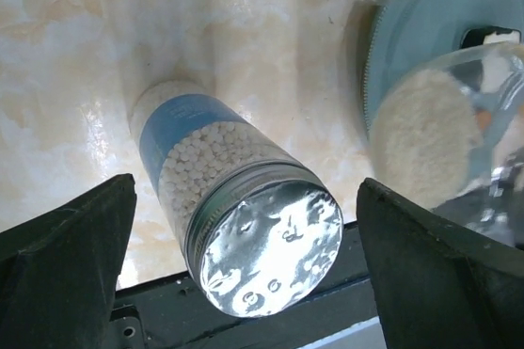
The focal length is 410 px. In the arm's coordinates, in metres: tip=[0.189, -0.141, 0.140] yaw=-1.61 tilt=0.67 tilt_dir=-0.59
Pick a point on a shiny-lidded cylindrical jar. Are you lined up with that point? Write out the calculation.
Shiny-lidded cylindrical jar: pixel (250, 206)
Spot straight below the gripper: (241, 188)
Error right in the picture: about -0.004 m
Error up in the picture: about 0.002 m
Picture right, in the arm's axes = (cos(yaw), sin(yaw)) = (cos(-1.61), sin(-1.61)) = (-0.039, -0.999)
Picture up, in the arm's axes = (-sin(yaw), cos(yaw)) = (0.999, -0.039)
Move = error right * picture right + error up * picture up = -0.004 * (-0.039, -0.999) + 0.002 * (0.999, -0.039) = (0.002, 0.004) m
Goal = tip + move = (0.189, -0.141) + (0.002, 0.004) = (0.191, -0.137) m
Distance to move = sqrt(0.002^2 + 0.004^2) = 0.004 m
Lined up (within 0.02 m)? 0.004 < 0.02, so yes
